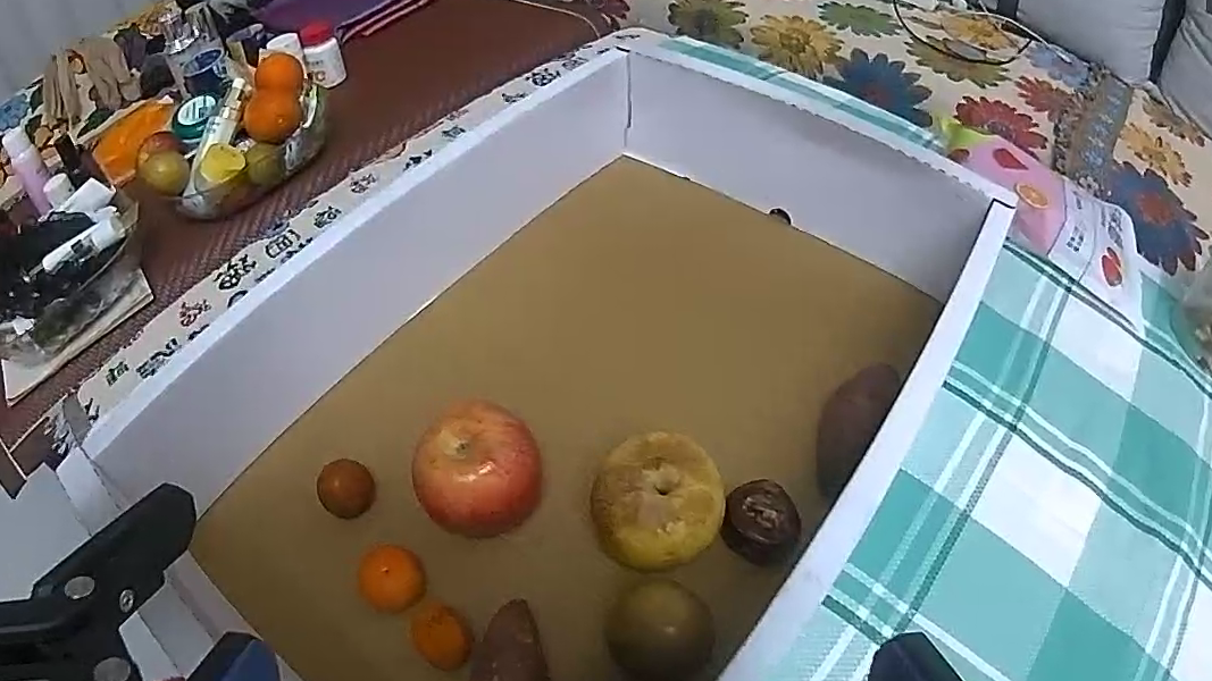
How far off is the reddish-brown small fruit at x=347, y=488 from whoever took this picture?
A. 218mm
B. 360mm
B
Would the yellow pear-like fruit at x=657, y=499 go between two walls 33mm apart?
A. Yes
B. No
B
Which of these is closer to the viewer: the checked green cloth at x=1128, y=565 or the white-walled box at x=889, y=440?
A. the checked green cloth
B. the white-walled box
B
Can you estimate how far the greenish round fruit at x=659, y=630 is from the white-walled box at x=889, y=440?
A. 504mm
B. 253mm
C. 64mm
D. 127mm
D
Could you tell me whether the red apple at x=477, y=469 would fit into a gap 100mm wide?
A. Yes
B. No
A
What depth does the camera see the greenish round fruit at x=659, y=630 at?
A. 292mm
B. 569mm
A
